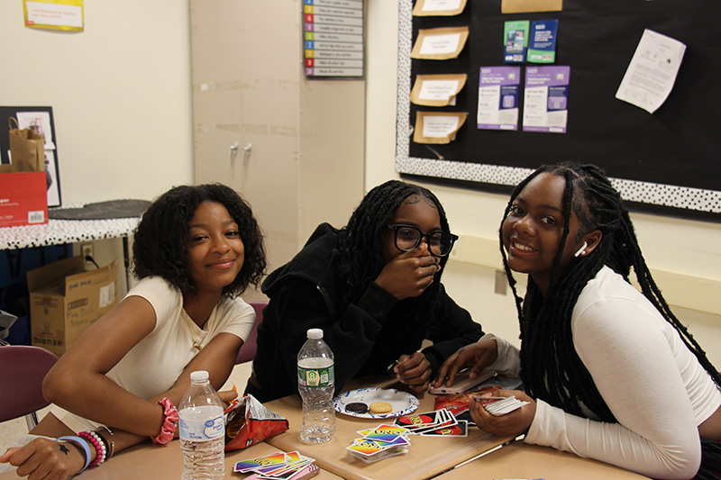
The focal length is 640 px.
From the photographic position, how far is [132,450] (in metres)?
1.37

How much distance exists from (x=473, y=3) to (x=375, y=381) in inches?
90.6

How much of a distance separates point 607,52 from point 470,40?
0.76 metres

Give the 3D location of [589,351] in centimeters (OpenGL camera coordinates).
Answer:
(48, -23, -134)

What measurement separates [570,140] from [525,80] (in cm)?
38

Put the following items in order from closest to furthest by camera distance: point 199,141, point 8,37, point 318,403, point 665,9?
point 318,403
point 665,9
point 8,37
point 199,141

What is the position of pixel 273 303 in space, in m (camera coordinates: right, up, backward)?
(-0.23, -0.17, -1.70)

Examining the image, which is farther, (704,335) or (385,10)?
(385,10)

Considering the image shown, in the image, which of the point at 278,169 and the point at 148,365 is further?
the point at 278,169

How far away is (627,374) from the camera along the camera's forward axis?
1274 mm

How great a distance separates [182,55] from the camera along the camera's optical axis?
4336mm

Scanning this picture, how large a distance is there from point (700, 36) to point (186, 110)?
123 inches

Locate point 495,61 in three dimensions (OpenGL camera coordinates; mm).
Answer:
(683, 905, -3262)

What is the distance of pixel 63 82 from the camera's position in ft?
12.8

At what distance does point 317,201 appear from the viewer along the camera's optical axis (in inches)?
152

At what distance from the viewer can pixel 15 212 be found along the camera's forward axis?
10.4 feet

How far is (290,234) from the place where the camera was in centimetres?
385

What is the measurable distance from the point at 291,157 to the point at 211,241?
212cm

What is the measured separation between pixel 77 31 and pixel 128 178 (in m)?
0.94

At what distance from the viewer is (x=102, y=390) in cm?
138

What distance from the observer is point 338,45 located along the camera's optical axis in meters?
3.78

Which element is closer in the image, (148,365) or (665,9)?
(148,365)

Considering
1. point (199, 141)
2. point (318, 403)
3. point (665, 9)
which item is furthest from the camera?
point (199, 141)
